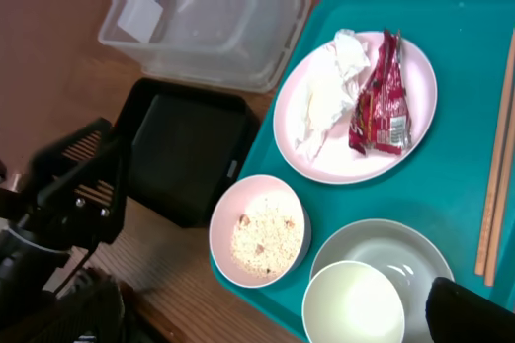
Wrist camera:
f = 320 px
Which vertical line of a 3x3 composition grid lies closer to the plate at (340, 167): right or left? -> Right.
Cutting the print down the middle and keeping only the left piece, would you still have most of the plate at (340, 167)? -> No.
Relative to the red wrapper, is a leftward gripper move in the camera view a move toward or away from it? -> Away from.
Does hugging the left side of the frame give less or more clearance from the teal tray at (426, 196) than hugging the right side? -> More.
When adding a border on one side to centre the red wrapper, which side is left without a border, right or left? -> Left.
